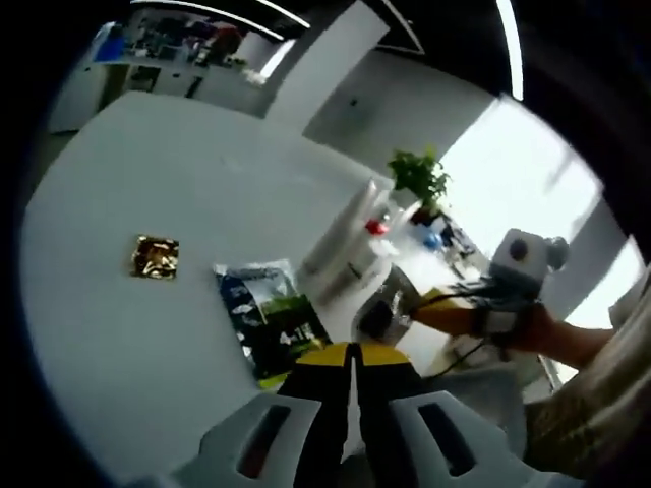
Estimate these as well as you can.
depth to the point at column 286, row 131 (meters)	0.93
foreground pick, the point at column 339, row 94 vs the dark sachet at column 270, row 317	dark sachet at column 270, row 317
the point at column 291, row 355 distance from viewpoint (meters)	0.22
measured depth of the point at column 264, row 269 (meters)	0.29
